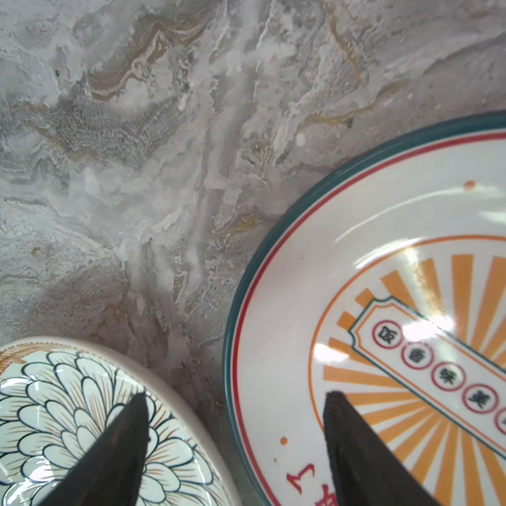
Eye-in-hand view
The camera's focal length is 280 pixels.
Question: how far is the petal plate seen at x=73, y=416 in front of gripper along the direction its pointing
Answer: 0.064 m

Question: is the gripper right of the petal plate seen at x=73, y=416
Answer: yes

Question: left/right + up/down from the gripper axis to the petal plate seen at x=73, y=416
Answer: left: 0.109 m, down: 0.096 m

